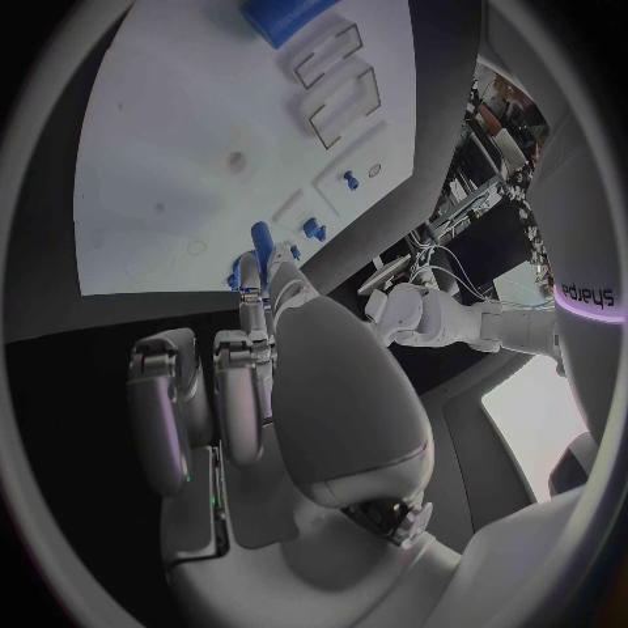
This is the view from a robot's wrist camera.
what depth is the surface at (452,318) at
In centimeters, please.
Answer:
31.7 cm.
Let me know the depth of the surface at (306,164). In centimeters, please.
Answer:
17.1 cm.
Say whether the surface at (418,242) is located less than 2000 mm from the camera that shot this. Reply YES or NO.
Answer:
YES.
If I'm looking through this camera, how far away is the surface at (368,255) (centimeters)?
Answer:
62.9 cm.
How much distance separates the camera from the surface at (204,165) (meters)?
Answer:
0.114 m.
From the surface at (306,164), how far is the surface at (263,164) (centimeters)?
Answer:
5.2 cm.
